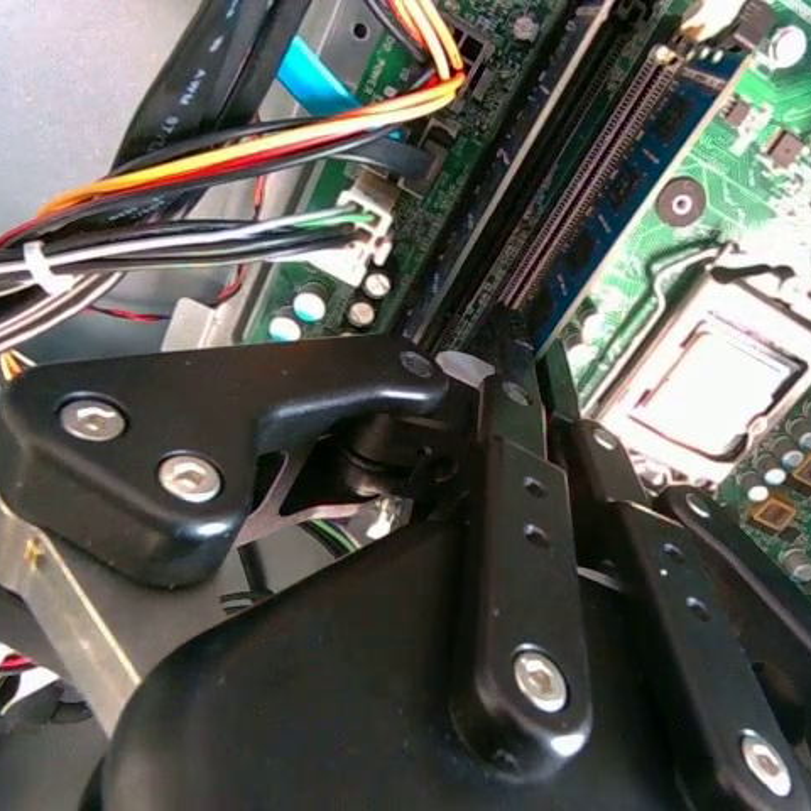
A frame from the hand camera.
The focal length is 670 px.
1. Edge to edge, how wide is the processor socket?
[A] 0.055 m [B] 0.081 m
[A] 0.055 m
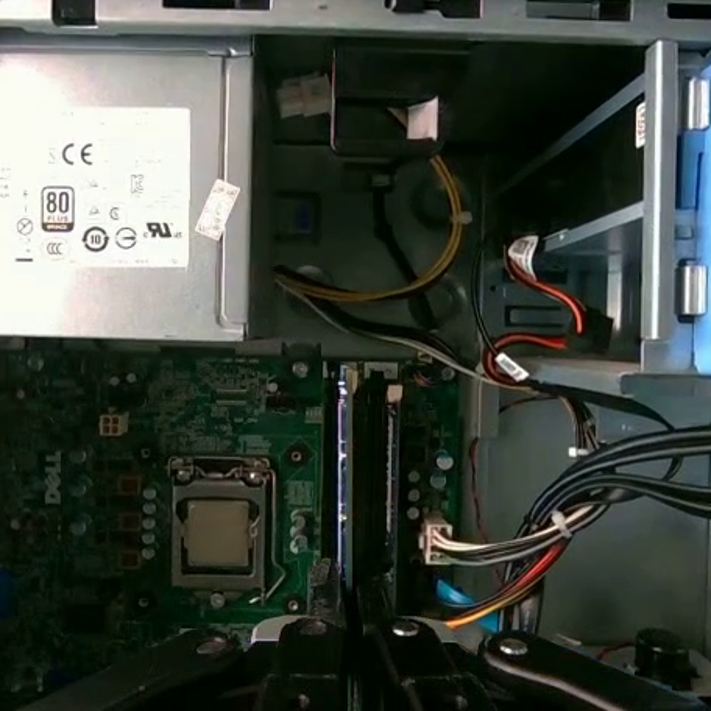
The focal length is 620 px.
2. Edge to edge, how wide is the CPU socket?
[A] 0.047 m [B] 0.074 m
[A] 0.047 m
